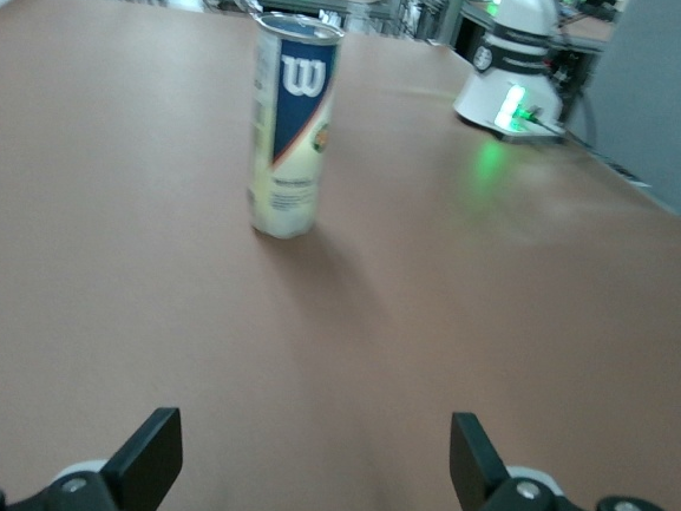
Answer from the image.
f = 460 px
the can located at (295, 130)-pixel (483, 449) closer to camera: pixel (483, 449)
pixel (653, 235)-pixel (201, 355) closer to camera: pixel (201, 355)
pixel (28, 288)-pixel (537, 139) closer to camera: pixel (28, 288)
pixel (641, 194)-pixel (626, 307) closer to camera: pixel (626, 307)
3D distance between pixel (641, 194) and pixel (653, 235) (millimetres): 156
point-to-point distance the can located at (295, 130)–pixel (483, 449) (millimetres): 354
